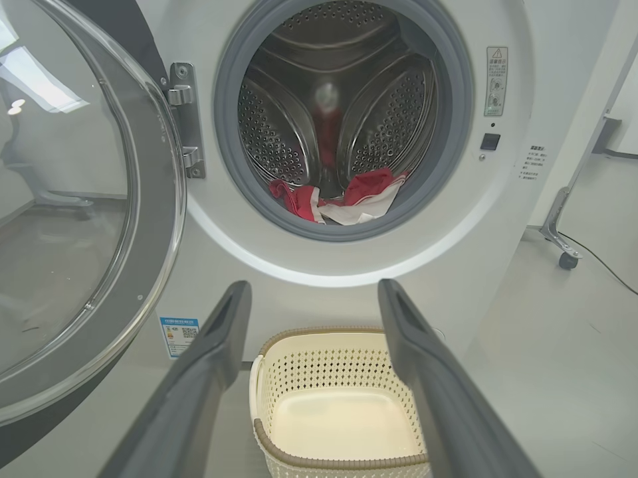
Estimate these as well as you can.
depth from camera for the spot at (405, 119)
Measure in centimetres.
Around 70.8 centimetres.
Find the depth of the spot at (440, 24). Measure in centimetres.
Estimated at 36.2 centimetres.
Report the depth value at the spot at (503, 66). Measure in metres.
About 0.376 metres.
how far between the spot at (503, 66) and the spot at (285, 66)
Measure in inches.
About 16.2 inches apart.
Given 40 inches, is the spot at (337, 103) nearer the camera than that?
Yes
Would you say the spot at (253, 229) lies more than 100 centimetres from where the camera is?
No
